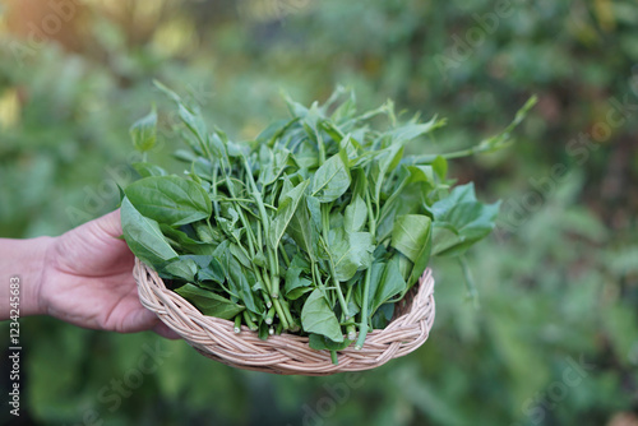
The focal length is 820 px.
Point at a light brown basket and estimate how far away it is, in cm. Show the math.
Position in the image: (289, 346)
Edges: (140, 300), (424, 341)
Apparent size = √((424 − 140)² + (341 − 300)²) = 287 px
True size ≈ 21.5 cm
Distance from the camera = focal length × true size ÷ apparent size = 820 × 21.5 ÷ 287 = 61.4 cm
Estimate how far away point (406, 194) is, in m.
0.686
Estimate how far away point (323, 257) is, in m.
0.628
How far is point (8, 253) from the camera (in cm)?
77.1
